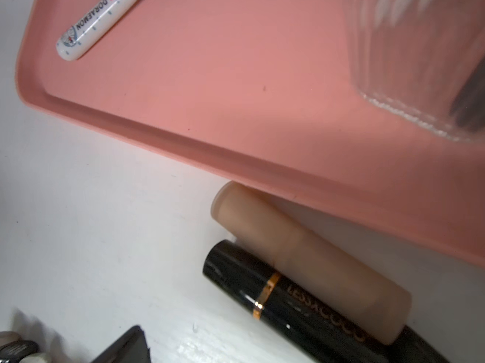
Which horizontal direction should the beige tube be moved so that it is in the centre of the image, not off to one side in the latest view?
left
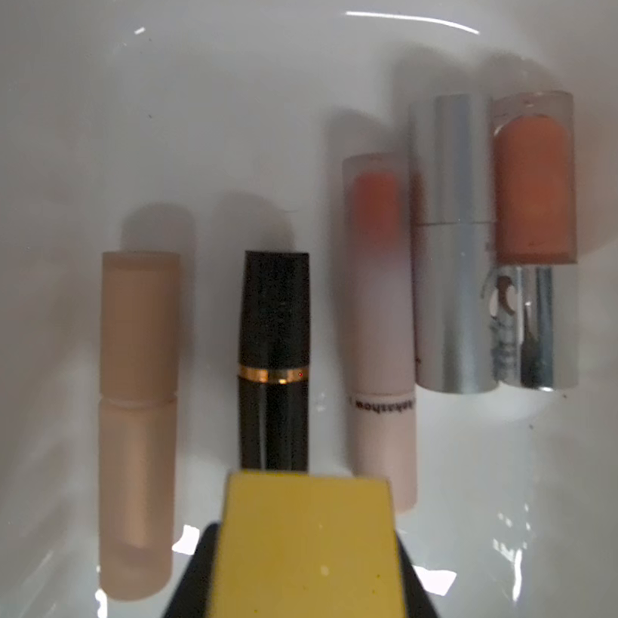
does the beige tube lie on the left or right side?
left
